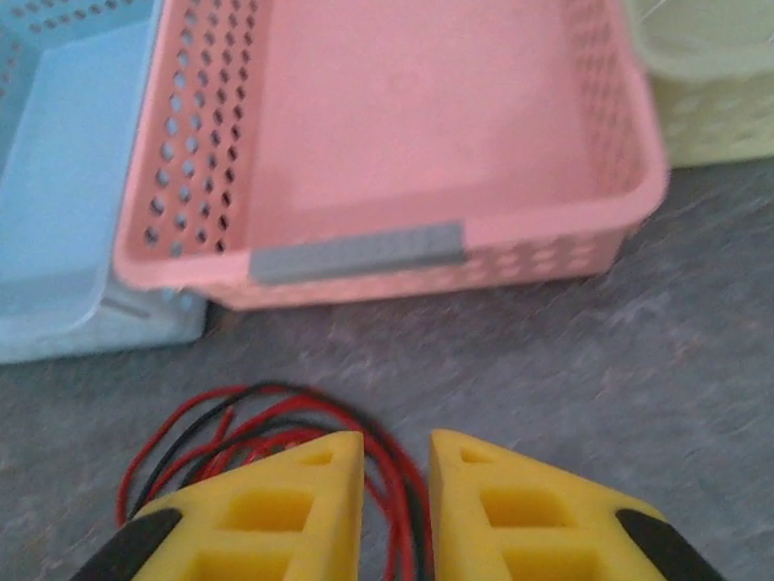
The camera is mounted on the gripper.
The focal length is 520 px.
Prompt: If someone looks at a mirrored copy of this photo, which side, left or right, should they search for the green basket located at (733, 120)?
Response: Left.

Prompt: Suppose a sheet of paper hides the photo's right half. Would most of the green basket located at (733, 120) be hidden?
Response: Yes.

